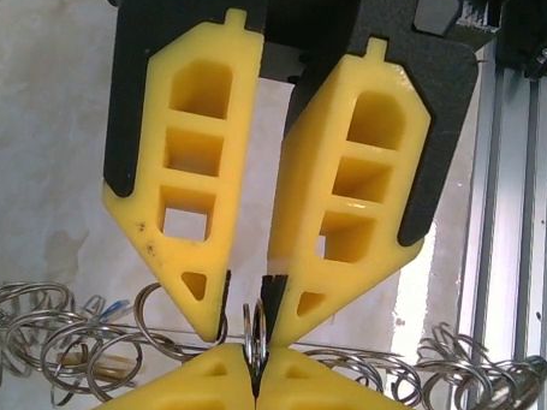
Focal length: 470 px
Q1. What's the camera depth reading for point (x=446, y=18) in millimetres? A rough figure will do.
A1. 91

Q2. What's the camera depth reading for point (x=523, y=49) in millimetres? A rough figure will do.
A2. 401

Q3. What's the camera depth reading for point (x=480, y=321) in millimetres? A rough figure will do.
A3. 333

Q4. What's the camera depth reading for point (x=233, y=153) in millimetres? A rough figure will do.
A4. 89

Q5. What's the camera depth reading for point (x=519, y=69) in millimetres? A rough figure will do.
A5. 405

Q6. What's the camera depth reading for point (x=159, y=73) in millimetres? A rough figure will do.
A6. 85

